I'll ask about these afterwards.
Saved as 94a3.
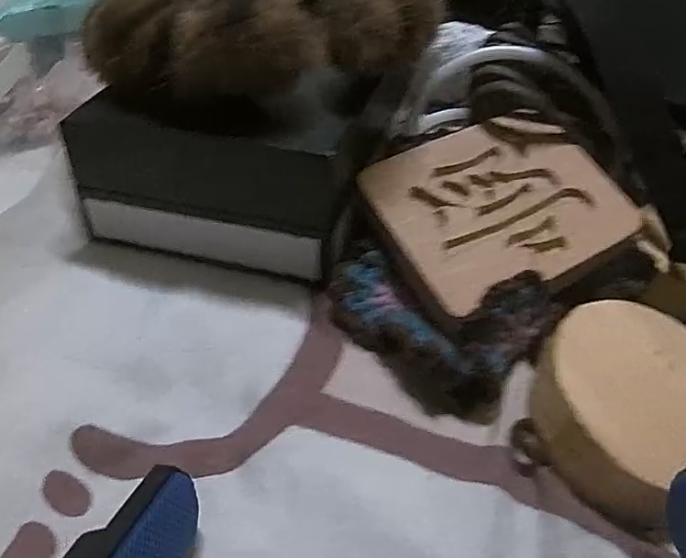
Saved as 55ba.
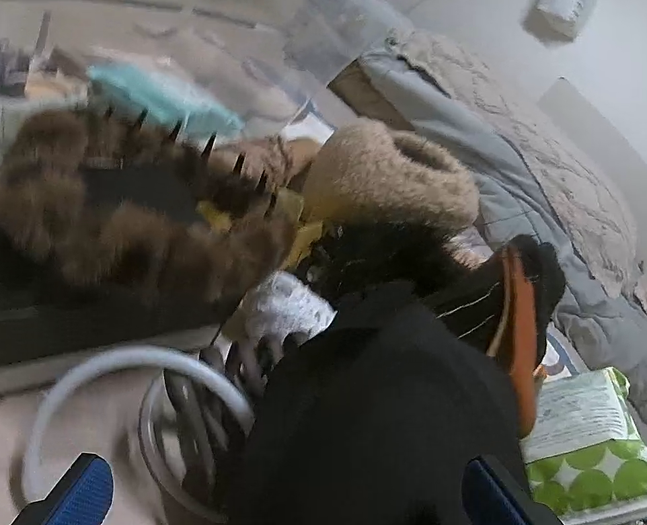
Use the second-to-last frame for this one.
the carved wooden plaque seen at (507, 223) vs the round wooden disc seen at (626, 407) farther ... the carved wooden plaque
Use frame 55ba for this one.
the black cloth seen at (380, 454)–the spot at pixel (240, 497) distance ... 4.3 cm
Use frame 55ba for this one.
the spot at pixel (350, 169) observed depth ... 29.7 cm
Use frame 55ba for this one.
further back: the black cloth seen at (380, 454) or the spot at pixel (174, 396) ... the spot at pixel (174, 396)
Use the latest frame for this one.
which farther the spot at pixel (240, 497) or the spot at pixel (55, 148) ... the spot at pixel (55, 148)
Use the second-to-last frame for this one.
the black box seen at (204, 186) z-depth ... 15.9 cm
